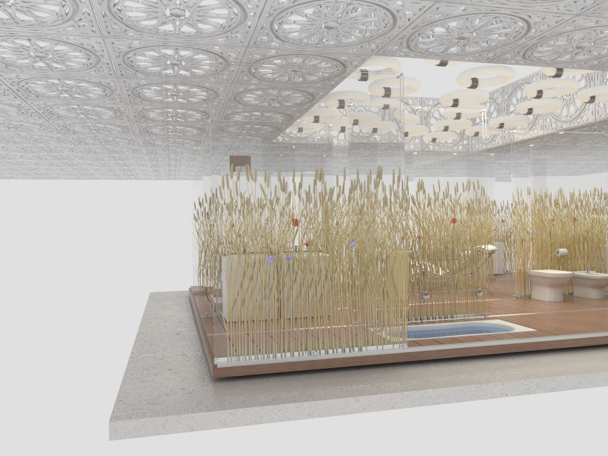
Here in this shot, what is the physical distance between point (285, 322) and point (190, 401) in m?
1.06

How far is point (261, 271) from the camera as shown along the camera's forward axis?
4.62 meters

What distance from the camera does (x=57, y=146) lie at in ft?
33.3

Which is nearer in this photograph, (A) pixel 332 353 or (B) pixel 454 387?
(B) pixel 454 387

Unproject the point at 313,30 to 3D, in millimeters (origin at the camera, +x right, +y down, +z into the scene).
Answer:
(76, -1632, 4352)

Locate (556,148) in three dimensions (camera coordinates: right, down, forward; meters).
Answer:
(3.97, -1.26, 8.30)

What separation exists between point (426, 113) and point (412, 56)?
1.40 metres

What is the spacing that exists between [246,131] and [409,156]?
2.48 m

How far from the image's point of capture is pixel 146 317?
792 centimetres

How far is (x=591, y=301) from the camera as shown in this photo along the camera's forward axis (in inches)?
302

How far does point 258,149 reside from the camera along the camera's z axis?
15.1ft

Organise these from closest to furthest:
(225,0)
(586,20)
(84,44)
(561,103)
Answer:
(225,0)
(586,20)
(84,44)
(561,103)

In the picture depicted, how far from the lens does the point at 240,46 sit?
4695 millimetres

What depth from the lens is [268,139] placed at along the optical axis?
4.63m

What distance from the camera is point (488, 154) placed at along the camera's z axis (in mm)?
10837

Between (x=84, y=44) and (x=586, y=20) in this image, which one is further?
(x=84, y=44)

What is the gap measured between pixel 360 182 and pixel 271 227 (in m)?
0.93

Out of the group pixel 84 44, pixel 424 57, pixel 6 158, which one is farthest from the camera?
pixel 6 158

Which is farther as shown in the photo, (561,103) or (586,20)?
(561,103)

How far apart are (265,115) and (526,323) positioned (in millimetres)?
3884

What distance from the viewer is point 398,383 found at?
4.45m

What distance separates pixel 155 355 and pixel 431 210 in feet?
11.7

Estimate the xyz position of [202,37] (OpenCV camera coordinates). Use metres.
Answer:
(-0.86, -1.62, 4.47)
